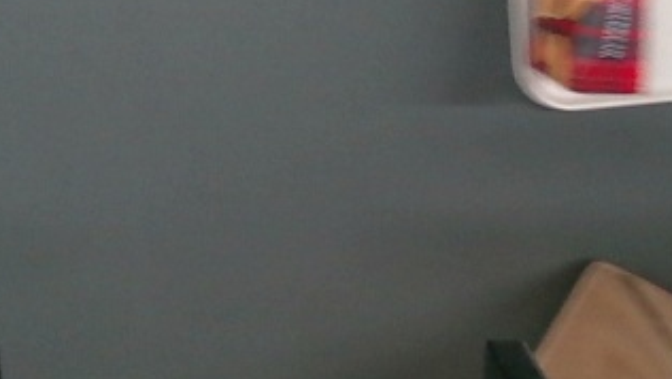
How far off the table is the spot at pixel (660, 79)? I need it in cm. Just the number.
0.0
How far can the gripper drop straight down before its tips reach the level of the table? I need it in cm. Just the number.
40.5
